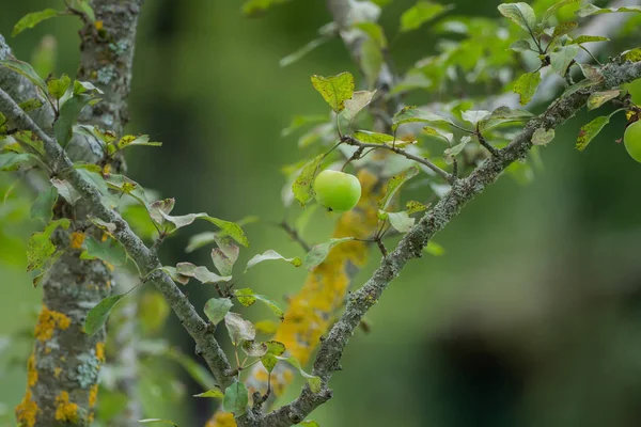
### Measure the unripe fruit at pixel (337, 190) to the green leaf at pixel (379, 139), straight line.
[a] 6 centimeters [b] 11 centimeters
[a]

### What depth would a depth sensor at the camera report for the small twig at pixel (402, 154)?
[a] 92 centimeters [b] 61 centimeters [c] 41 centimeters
[a]

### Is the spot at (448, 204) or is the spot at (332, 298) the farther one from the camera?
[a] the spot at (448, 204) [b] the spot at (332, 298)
[b]

